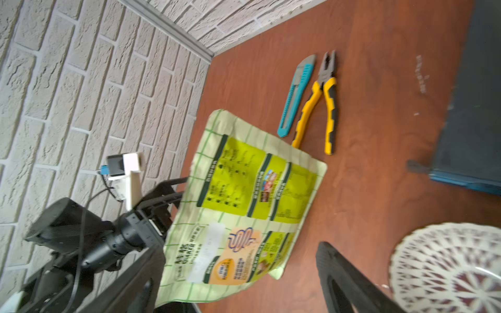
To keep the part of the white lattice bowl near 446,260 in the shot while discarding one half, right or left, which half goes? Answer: left
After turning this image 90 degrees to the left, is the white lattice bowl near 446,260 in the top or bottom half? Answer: top
